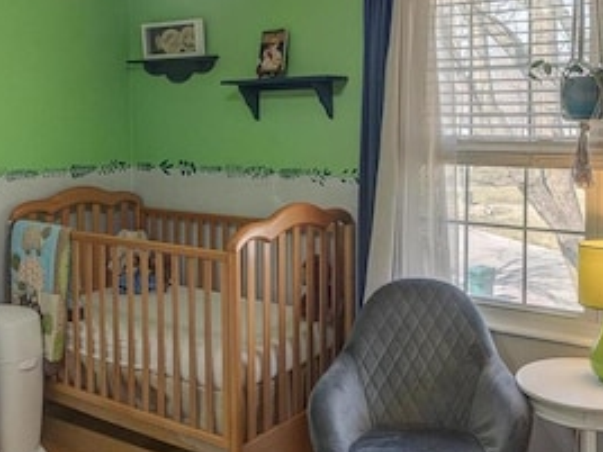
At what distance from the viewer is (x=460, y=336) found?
2620mm

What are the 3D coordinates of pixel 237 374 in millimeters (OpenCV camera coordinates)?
(-220, 514, 2739)

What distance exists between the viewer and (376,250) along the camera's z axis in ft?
9.98

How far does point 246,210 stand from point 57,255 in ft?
2.83

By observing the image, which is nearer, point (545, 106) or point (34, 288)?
point (545, 106)

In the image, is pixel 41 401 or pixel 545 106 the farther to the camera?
pixel 41 401

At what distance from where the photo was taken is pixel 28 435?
125 inches

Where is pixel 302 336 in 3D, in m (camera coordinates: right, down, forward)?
(0.01, 0.43, 3.11)

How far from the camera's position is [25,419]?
125 inches

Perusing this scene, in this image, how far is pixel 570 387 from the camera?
7.81 ft

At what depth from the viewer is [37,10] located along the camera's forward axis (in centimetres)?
367

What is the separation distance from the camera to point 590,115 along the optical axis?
2383mm

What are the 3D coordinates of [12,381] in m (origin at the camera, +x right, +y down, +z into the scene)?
(-1.12, 0.61, 3.12)

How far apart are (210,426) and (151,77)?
1.91 metres

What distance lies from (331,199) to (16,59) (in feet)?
4.87

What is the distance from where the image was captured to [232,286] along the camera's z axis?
8.93 ft

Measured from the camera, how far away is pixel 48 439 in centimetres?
350

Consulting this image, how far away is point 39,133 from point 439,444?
2.31 m

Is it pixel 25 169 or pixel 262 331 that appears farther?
pixel 25 169

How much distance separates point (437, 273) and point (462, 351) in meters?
0.41

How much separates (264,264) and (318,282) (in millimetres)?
342
